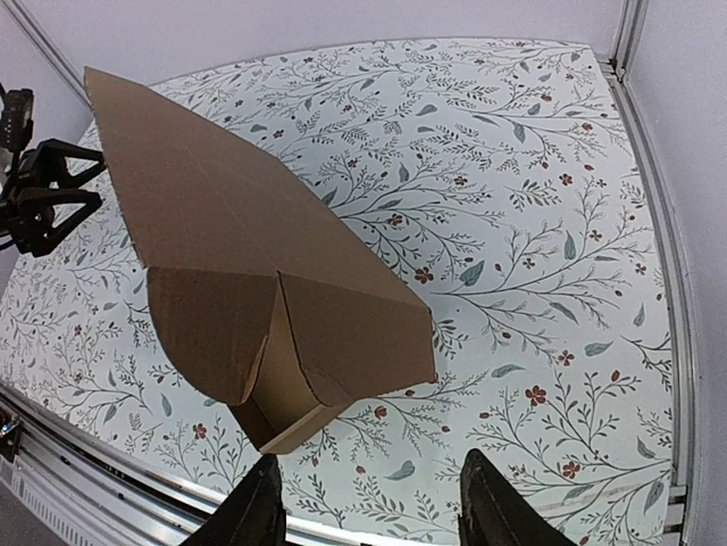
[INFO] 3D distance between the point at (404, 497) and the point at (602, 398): 20.1 cm
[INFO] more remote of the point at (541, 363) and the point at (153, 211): the point at (541, 363)
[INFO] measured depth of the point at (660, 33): 36.3 cm
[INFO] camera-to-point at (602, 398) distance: 29.6 cm
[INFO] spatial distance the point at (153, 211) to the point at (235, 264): 4.2 cm
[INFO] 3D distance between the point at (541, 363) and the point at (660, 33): 49.2 cm
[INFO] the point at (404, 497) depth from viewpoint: 30.0 cm
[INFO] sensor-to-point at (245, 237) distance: 16.7 cm
